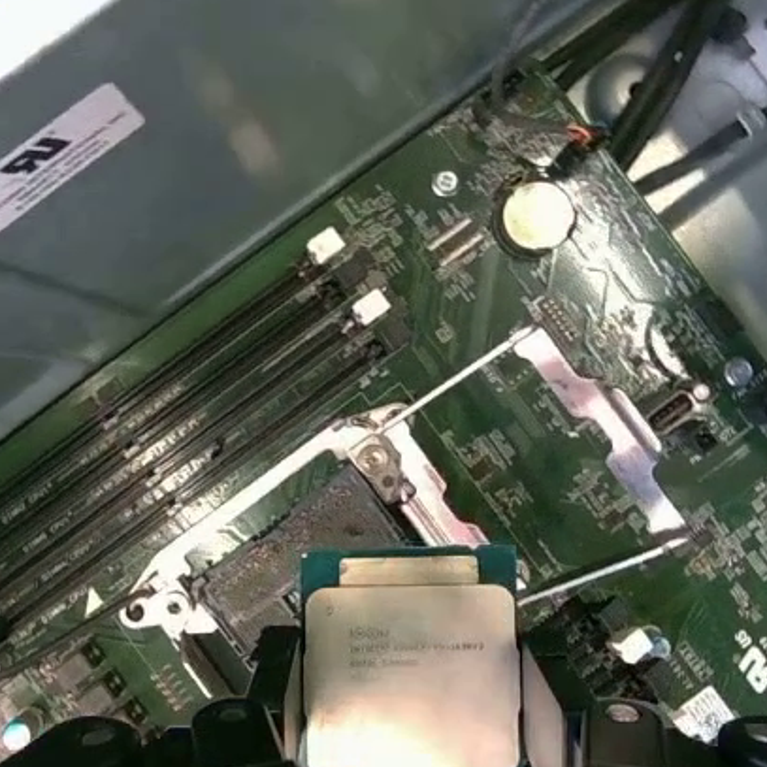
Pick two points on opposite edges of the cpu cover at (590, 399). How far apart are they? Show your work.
Physical span ~ 6.9 cm
Edge pixels: (538, 329), (683, 523)
Span in pixels = sqrt((683 - 538)**2 + (523 - 329)**2) = 242 px
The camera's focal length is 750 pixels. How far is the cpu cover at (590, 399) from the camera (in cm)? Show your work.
Depth = focal length * physical span / span in pixels = 750 * 6.9 / 242 = 21.4 cm
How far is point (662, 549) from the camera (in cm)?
21.2
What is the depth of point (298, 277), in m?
0.212
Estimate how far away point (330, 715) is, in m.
0.149
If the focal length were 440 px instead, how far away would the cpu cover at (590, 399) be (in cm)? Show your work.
Depth = focal length * physical span / span in pixels = 440 * 6.9 / 242 = 12.5 cm
